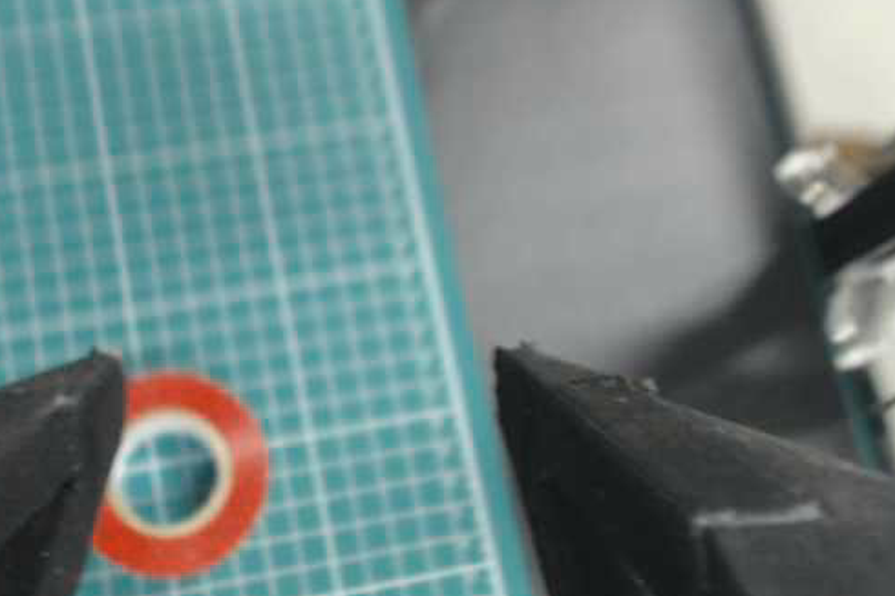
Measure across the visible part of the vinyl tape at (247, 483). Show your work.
Physical size ≈ 6.0 cm
Opposite edges: (166, 578), (210, 380)
Apparent size = sqrt((210 - 166)^2 + (578 - 380)^2) = 203 px
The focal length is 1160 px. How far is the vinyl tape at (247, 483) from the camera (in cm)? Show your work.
Depth = focal length * physical size / apparent size = 1160 * 6.0 / 203 = 34.3 cm
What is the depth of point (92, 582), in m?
0.357
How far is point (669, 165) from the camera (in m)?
0.403
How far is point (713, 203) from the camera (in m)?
0.401
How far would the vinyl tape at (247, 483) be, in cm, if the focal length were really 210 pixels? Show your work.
Depth = focal length * physical size / apparent size = 210 * 6.0 / 203 = 6.2 cm
